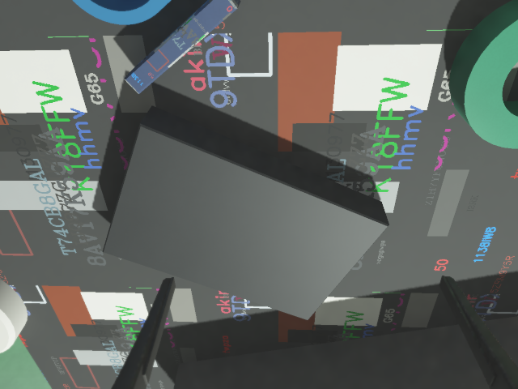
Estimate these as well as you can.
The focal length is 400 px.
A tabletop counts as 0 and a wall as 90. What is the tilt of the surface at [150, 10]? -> about 0°
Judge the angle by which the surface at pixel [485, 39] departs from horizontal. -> about 90°
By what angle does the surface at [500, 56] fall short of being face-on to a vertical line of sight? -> about 0°
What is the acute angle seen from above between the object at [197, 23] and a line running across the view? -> about 38°
